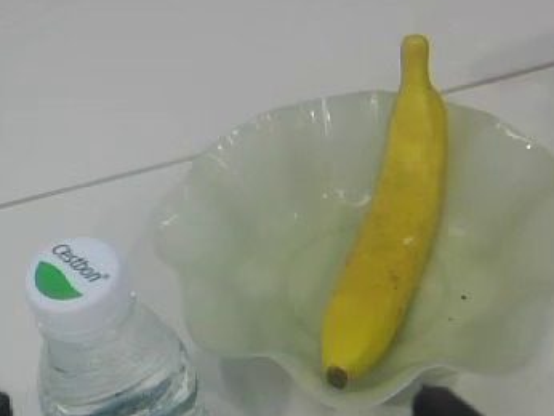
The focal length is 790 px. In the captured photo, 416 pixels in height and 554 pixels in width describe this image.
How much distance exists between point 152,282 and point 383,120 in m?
0.17

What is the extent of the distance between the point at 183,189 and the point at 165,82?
0.624 ft

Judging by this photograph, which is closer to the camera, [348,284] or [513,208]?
[348,284]

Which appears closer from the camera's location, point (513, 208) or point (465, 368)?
point (465, 368)

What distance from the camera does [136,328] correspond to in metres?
0.26

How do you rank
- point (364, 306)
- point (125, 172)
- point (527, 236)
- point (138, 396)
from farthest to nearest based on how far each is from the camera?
1. point (125, 172)
2. point (527, 236)
3. point (364, 306)
4. point (138, 396)

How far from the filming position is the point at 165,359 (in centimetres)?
27.0

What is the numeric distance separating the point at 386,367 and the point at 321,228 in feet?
0.37

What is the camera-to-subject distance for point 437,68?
23.71 inches

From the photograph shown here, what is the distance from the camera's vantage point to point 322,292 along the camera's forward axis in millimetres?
451

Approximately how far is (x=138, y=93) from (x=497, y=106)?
0.26m

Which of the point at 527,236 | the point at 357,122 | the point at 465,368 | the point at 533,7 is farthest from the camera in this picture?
the point at 533,7

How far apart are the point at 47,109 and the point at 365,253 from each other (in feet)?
1.00

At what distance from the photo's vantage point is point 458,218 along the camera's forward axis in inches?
18.62

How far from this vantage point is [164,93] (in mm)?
606

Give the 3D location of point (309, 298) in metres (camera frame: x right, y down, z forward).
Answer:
(0.019, 0.051, 0.450)

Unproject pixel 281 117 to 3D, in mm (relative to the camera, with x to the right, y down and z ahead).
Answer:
(2, -55, 485)

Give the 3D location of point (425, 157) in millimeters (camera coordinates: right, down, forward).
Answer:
(83, -28, 458)

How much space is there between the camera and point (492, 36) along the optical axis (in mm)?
624

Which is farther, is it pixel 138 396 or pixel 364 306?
pixel 364 306

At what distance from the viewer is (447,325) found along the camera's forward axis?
1.418ft

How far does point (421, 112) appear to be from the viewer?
1.502 feet

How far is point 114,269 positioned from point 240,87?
384 millimetres
